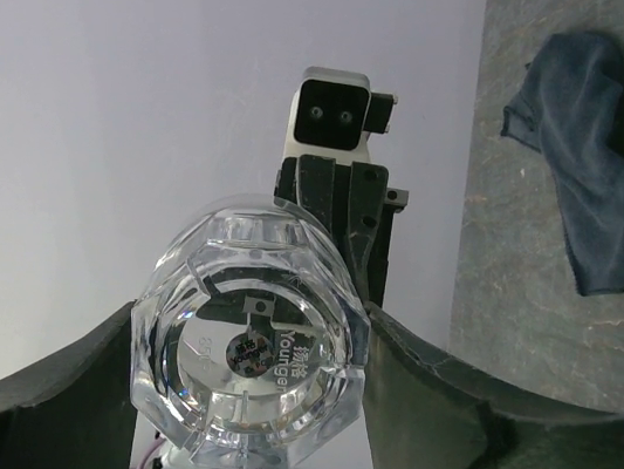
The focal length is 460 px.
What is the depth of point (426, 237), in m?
0.78
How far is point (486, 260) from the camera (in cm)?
61.3
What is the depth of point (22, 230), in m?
0.78
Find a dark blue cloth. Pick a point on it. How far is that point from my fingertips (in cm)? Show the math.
Where the fingertips would meet: at (251, 314), depth ≈ 14.9 cm
Dark blue cloth: at (563, 111), depth ≈ 39.1 cm
Forward = object depth − fingertip depth = 39.1 − 14.9 = 24.2 cm
Right of the fingertips ≈ 26.7 cm
Down from the fingertips ≈ -14.7 cm
Distance = √(forward² + right² + down²) = √(24.2² + 26.7² + (-14.7)²) = 38.9 cm
